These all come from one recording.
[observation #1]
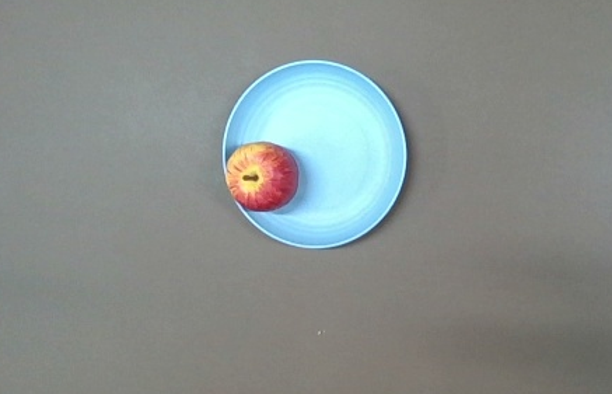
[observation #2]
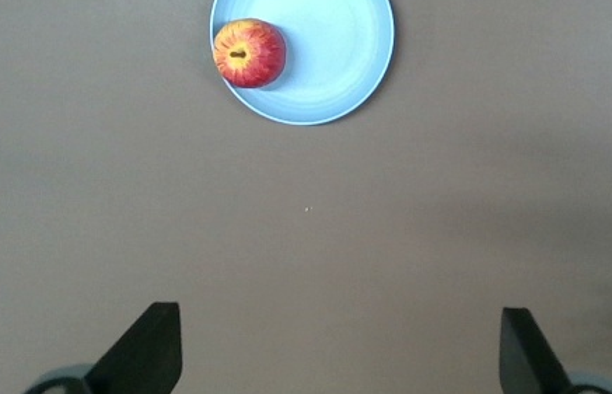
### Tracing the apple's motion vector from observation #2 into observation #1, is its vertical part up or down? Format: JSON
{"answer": "down"}

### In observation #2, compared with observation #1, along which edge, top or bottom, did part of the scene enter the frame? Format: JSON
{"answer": "bottom"}

